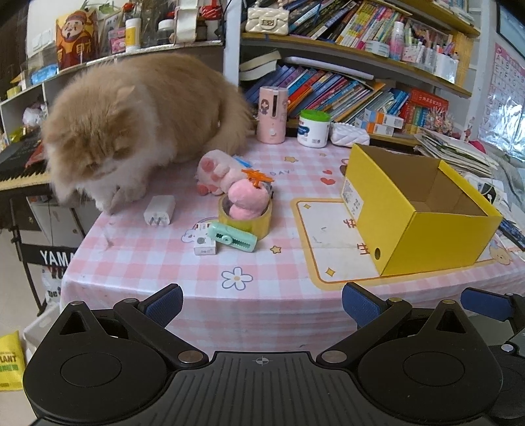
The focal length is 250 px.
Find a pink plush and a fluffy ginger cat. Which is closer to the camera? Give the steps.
Pink plush: at (250, 200), depth ≈ 36.2 cm
Fluffy ginger cat: at (137, 114), depth ≈ 26.0 cm
Compare the depths: 26.0 < 36.2
Closer: fluffy ginger cat
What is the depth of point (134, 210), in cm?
41.5
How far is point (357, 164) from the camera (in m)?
0.408
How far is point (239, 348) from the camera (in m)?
0.369
